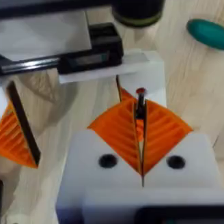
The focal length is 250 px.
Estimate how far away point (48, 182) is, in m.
0.471
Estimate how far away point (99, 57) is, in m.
0.190
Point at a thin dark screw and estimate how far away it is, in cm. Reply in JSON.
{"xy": [140, 111], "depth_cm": 18.8}
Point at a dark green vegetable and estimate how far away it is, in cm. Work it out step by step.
Position in the image: (213, 34)
Endpoints: (208, 45), (217, 23)
Apparent span = sqrt((217 - 208)^2 + (45 - 23)^2) = 24 px
Real span ≈ 3.4 cm
Depth = focal length * real span / apparent span = 250 * 3.4 / 24 = 35.4 cm
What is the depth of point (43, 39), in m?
0.148
